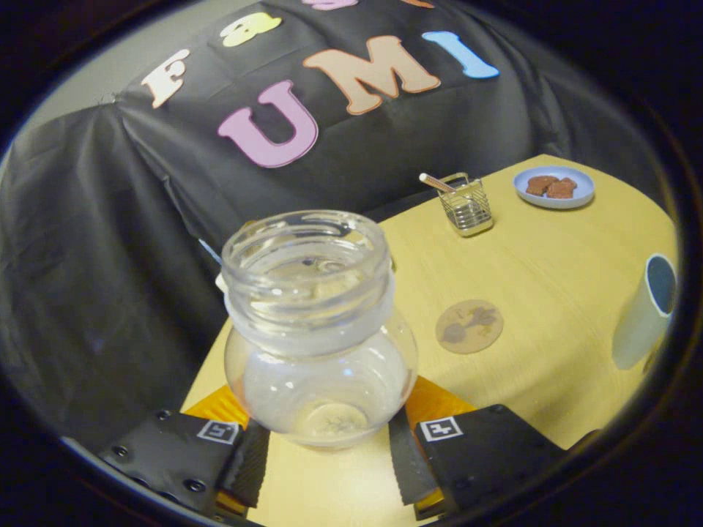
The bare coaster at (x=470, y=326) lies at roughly 0.24 metres from the camera.
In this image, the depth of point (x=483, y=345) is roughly 0.22 metres.
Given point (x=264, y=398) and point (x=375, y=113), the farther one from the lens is point (x=375, y=113).
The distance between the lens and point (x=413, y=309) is 0.30 metres.
